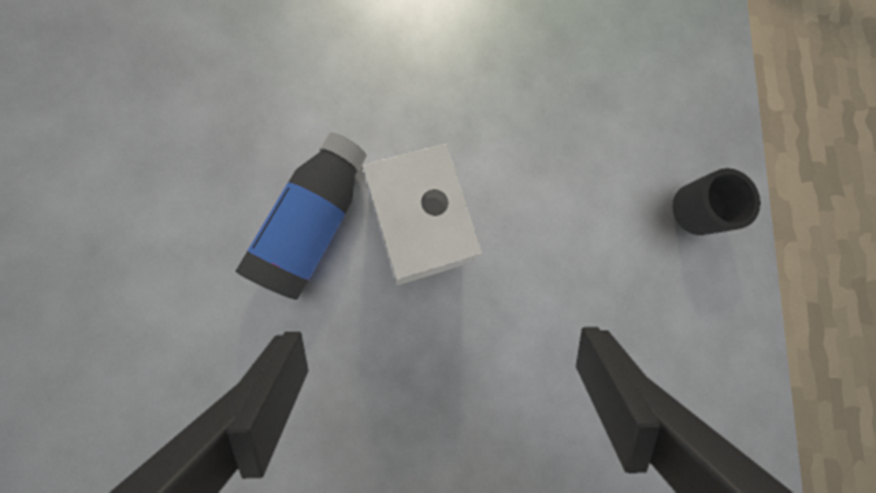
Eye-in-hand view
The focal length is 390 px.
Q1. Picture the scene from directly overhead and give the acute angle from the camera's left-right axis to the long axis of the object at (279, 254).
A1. Approx. 64°

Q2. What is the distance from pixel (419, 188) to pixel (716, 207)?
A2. Approx. 25.4 cm

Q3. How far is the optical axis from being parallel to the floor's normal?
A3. Approx. 10°

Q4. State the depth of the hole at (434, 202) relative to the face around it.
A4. Approx. 2.0 cm

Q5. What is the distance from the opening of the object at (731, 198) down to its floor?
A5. Approx. 2.8 cm

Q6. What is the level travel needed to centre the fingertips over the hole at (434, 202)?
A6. Approx. 7.3 cm

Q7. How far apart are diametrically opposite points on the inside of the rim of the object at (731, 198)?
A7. Approx. 3.8 cm

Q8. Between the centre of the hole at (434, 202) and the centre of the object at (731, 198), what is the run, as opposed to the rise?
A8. Approx. 22.6 cm

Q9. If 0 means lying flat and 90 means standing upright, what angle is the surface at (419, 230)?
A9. Approx. 0°

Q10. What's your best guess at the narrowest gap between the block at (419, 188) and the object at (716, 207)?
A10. Approx. 17.9 cm

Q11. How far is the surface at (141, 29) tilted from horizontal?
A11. Approx. 0°

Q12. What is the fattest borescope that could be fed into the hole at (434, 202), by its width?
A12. Approx. 1.6 cm

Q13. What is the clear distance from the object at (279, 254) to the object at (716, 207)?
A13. Approx. 24.7 cm

